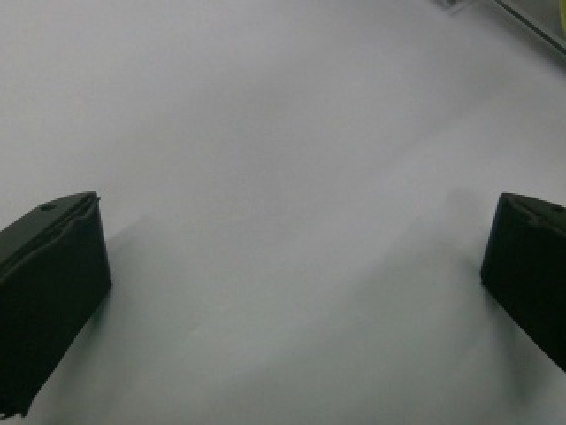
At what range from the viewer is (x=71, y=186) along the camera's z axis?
0.105 meters

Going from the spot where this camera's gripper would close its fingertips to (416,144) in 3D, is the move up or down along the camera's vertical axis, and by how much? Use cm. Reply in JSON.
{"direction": "up", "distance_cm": 2.3}

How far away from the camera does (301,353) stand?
0.094 m

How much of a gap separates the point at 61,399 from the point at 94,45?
0.365ft

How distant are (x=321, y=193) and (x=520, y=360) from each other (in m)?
0.061

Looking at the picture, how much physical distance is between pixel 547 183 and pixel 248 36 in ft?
0.335

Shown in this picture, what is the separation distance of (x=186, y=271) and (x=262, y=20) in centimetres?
9.1

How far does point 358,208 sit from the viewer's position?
0.359 ft

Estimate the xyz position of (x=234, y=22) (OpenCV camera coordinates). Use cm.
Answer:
(-1.7, -6.7, 13.4)

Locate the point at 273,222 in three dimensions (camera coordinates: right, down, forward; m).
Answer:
(-0.003, 0.003, 0.107)

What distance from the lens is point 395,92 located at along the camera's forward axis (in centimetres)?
12.5

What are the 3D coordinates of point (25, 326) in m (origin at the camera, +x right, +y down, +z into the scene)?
(-0.041, 0.018, 0.059)

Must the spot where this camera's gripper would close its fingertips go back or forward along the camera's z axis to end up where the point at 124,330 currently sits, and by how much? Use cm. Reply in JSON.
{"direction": "back", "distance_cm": 2.4}

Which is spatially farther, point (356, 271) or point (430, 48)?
point (430, 48)

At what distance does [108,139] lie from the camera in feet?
0.381

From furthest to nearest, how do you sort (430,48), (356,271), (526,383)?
1. (430,48)
2. (356,271)
3. (526,383)

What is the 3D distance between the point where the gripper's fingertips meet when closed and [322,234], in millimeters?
8

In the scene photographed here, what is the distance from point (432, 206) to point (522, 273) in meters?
0.036

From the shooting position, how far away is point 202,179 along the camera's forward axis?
112 millimetres

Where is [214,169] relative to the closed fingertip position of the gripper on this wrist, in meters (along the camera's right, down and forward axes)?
(-0.026, -0.015, 0.001)

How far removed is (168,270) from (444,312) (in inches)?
2.80

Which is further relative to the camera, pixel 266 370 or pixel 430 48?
pixel 430 48

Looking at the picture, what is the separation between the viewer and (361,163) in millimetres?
115

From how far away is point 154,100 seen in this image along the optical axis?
0.122 m

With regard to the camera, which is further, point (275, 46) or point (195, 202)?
point (275, 46)

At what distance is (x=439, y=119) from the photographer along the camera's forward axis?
0.122 m

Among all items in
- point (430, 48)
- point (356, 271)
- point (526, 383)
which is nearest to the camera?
point (526, 383)
